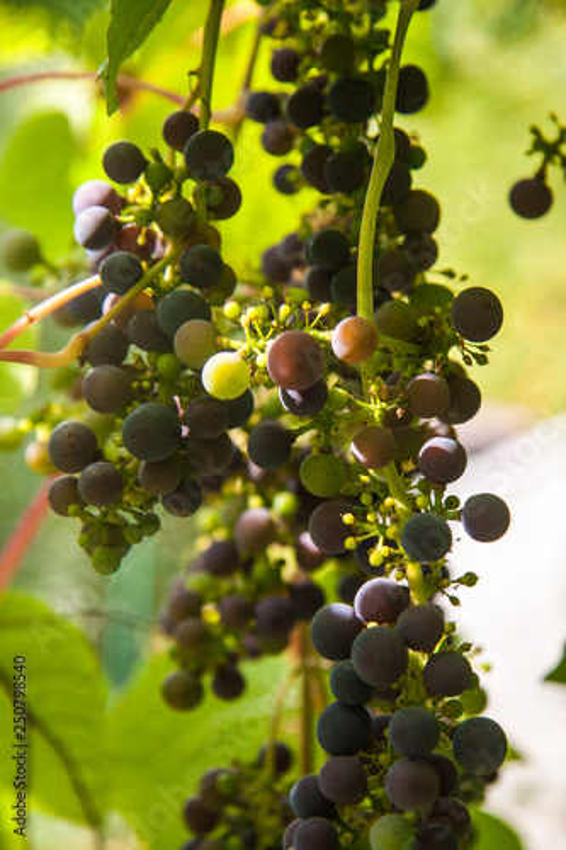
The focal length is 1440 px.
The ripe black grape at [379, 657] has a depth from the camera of 31.2 centimeters.
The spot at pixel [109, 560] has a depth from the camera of 34.5 centimeters.
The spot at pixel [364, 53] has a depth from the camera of 38.0 centimeters.
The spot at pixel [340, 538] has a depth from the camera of 33.3 centimeters.
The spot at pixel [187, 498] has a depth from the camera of 34.5 centimeters.
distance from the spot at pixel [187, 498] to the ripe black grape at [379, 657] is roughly 6.4 centimeters
